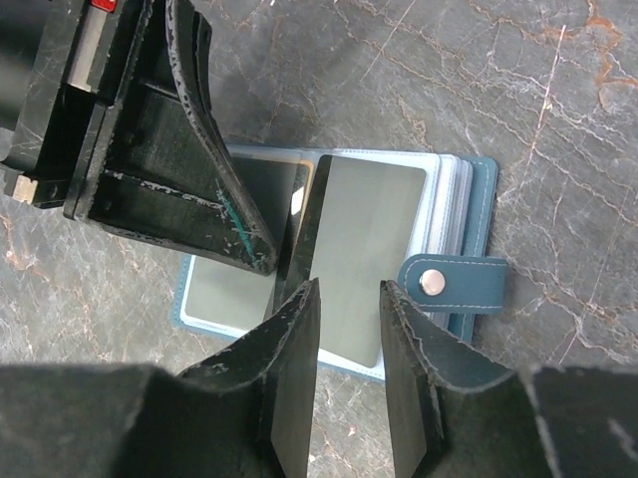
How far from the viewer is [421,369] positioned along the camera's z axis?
0.071m

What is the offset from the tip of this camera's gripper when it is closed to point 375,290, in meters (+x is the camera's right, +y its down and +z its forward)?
(0.013, 0.004, 0.031)

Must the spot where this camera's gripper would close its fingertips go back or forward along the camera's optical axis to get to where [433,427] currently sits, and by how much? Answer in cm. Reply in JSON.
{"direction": "back", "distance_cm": 9.9}

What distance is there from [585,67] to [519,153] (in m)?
0.044

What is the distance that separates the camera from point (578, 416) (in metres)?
0.030

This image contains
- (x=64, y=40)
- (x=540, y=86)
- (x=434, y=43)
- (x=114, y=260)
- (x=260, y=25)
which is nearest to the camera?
(x=64, y=40)

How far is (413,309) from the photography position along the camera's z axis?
10.9cm

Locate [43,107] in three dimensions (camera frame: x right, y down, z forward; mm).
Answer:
(-96, -46, 159)

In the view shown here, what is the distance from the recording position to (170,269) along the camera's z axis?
25.5 centimetres

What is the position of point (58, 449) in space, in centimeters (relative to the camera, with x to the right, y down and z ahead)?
(-1.8, 1.5, 3.1)

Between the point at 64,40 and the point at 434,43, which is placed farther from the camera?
the point at 434,43

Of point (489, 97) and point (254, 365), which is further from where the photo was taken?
point (489, 97)

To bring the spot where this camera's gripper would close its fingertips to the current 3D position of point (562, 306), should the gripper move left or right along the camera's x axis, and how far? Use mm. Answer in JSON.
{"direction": "right", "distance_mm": 85}

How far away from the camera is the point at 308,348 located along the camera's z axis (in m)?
0.099

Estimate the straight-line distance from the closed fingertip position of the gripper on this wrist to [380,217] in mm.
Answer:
46

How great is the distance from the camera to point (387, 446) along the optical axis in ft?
0.603

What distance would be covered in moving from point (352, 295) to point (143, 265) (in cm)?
14.4

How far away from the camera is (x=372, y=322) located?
17.9 cm

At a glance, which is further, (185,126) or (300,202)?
(300,202)

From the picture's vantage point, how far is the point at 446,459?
55 mm

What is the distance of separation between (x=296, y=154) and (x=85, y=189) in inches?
3.62

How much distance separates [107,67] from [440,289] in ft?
0.472

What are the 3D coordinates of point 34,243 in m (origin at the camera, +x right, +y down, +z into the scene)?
(-0.198, 0.003, 0.316)

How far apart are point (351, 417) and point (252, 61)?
199 millimetres

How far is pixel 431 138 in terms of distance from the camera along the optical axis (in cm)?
19.5

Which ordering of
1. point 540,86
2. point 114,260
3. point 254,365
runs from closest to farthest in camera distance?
point 254,365, point 540,86, point 114,260

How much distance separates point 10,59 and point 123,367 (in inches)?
7.08
